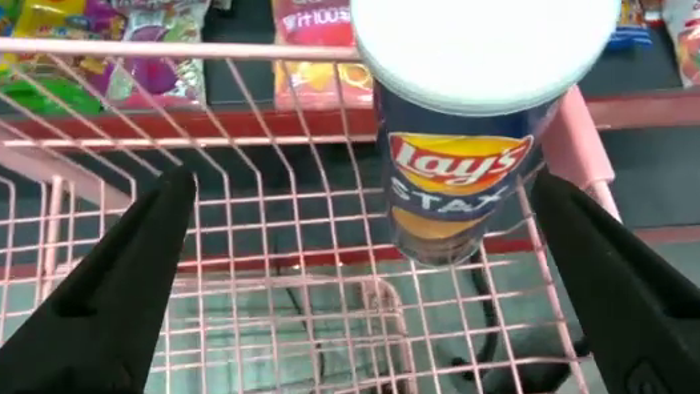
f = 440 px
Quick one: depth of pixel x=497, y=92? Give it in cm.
10.7 cm
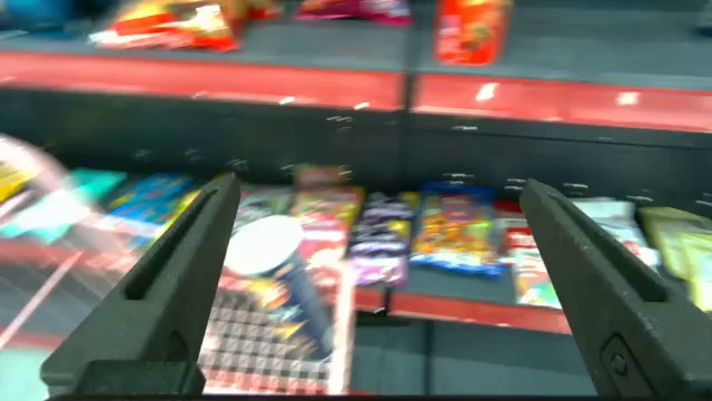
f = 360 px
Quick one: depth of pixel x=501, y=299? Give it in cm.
64.4 cm
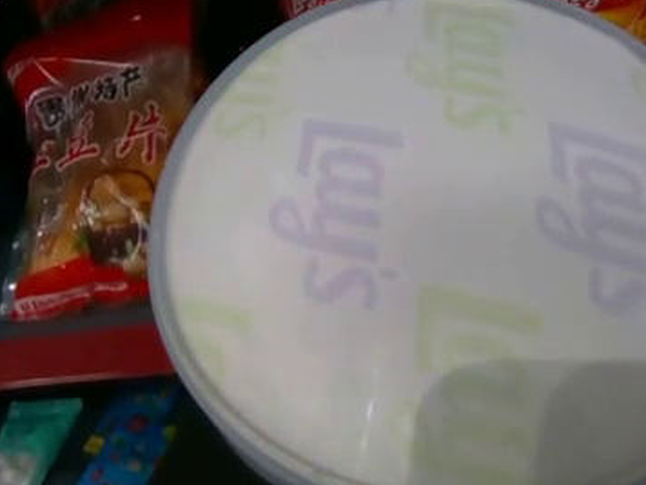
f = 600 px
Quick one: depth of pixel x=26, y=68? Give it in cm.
53.1 cm
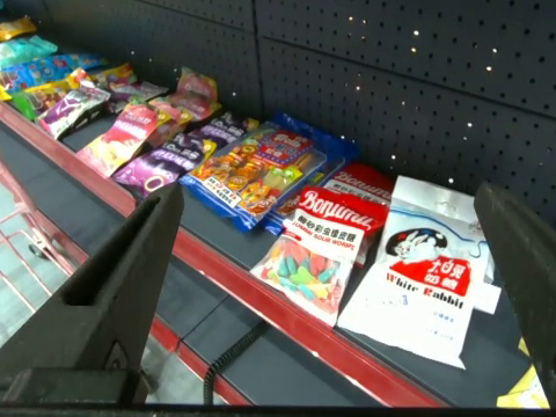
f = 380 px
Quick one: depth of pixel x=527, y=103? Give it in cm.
43.8 cm
